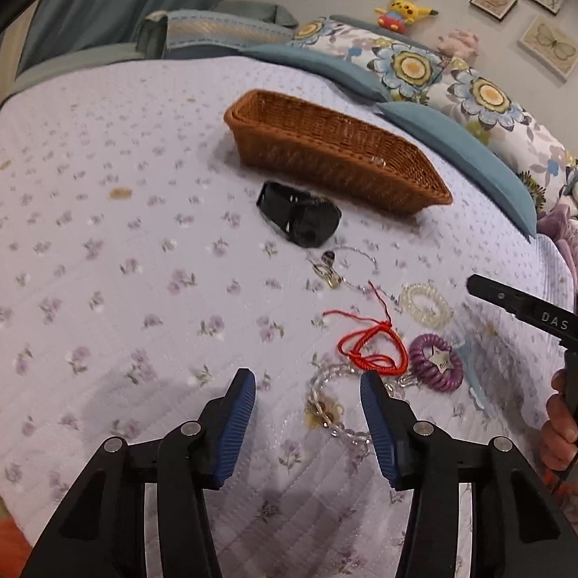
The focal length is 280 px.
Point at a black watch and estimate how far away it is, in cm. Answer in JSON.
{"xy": [309, 219], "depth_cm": 21.0}
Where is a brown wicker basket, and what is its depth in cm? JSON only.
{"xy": [282, 133], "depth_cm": 22.9}
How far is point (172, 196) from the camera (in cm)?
19.8
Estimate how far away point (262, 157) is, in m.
0.27
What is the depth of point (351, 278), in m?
0.23
